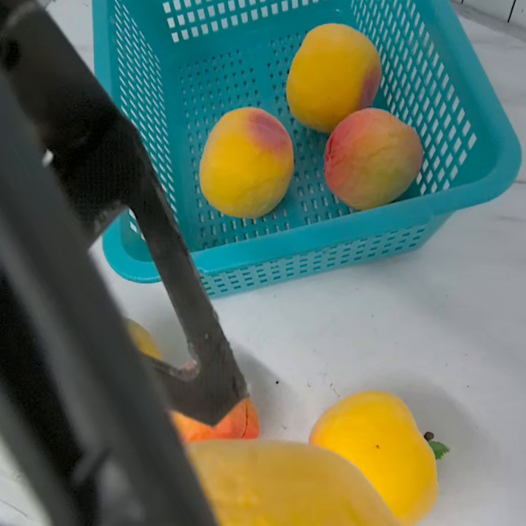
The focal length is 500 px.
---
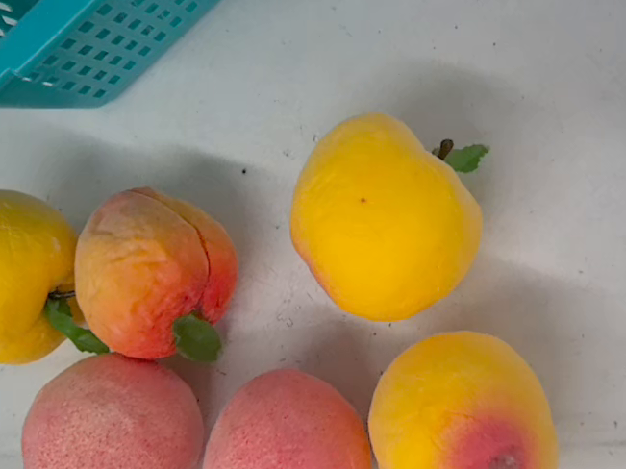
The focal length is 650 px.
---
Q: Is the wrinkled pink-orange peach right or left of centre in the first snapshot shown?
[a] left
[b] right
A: [b]
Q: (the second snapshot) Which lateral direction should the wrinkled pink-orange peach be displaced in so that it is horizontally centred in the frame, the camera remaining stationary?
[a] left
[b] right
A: [b]
